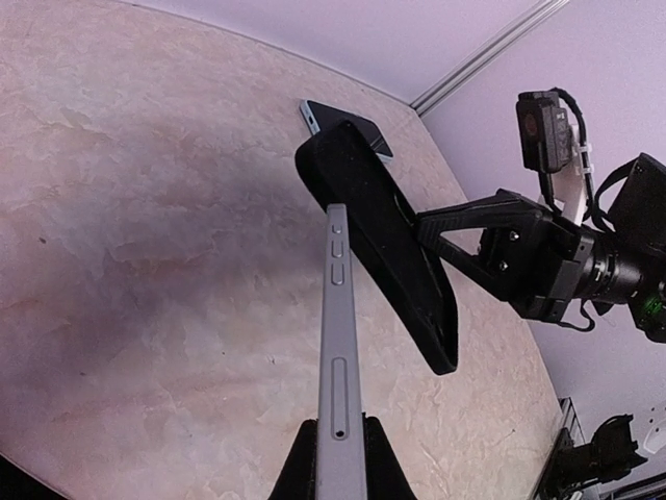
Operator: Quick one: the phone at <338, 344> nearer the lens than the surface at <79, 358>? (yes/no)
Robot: Yes
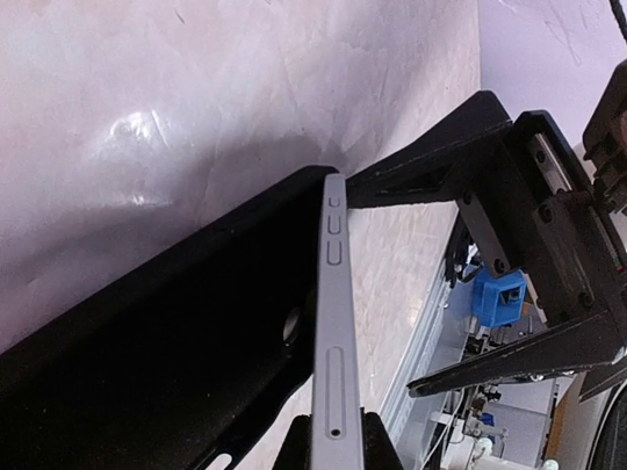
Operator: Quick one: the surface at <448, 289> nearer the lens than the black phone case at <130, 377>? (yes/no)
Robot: No
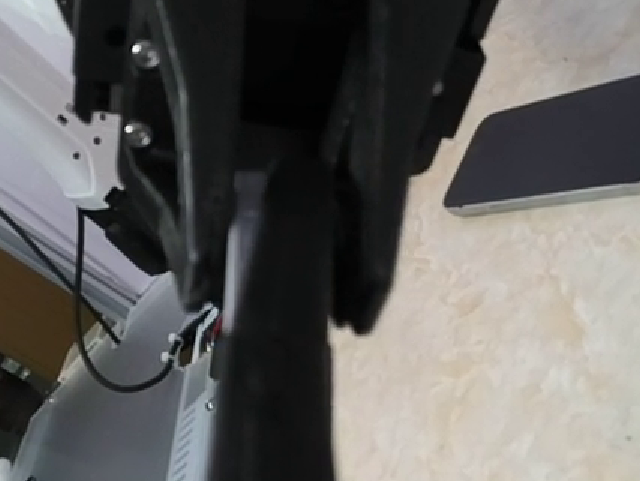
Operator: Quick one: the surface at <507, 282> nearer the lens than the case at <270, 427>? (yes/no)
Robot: No
